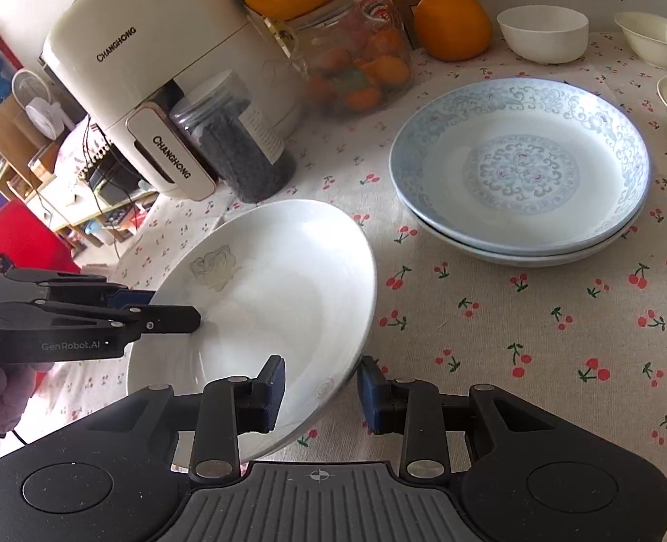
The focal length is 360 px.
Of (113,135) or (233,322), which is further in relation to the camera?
(113,135)

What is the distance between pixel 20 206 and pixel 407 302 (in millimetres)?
604

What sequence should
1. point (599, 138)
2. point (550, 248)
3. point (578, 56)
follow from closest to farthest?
point (550, 248), point (599, 138), point (578, 56)

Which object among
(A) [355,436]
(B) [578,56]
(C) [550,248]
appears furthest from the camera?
(B) [578,56]

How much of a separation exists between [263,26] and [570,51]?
1.136ft

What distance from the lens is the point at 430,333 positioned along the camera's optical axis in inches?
7.56

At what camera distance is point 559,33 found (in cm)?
24.8

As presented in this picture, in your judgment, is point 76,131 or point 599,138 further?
point 76,131

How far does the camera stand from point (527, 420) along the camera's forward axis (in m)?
0.069

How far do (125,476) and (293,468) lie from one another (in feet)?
0.099

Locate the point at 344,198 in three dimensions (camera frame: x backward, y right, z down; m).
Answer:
(-0.291, 0.009, -0.059)

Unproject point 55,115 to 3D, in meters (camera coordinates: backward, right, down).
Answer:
(-0.899, -0.962, -0.553)

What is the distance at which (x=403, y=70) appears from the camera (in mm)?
344

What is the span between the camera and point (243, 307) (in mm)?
204

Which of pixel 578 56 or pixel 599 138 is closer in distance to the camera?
pixel 599 138

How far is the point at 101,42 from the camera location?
0.251 meters

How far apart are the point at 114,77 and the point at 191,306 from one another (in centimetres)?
27.4

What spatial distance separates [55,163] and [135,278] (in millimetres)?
949

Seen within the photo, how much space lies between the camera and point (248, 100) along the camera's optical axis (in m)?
0.291

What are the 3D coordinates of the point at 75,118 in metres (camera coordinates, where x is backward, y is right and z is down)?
(-0.945, -0.895, -0.541)

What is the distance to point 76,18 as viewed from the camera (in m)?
0.223

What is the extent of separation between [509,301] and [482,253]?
3.6cm

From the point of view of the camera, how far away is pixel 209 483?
5.2 cm
